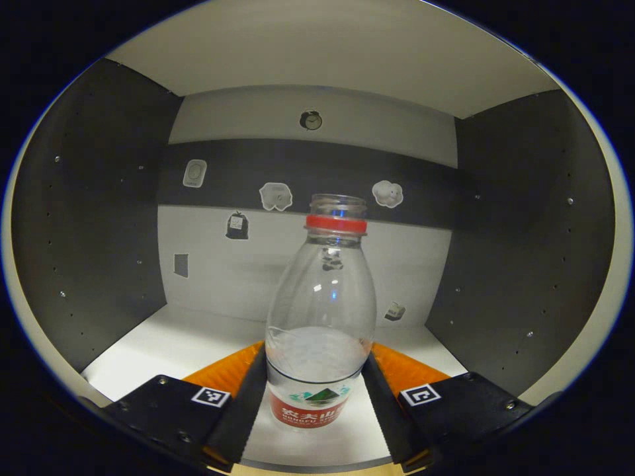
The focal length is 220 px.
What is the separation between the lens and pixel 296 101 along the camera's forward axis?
0.818 feet

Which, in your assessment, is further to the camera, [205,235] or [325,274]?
[205,235]

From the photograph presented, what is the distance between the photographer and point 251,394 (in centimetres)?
7.5

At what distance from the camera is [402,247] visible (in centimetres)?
30.3

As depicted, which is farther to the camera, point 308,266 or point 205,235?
point 205,235

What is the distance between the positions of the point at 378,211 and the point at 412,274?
0.431ft

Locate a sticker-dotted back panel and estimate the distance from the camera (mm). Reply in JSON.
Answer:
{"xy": [260, 269], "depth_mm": 306}

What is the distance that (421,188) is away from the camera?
0.282 metres

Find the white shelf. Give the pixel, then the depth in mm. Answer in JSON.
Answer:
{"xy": [172, 344], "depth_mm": 212}

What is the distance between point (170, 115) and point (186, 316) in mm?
396

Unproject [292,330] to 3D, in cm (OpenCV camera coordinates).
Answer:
(-1.2, 5.0, 9.2)

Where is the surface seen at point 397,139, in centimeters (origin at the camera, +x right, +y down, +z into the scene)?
(11.9, -16.5, 26.6)

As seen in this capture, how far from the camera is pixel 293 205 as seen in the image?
285 mm

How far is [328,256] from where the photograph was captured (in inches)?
3.65

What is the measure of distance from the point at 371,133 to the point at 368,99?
6.9cm

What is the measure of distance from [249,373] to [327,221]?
0.330 ft

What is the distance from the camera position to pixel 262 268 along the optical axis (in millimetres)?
305

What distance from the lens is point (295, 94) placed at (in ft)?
0.807

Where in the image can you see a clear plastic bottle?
[321,305]
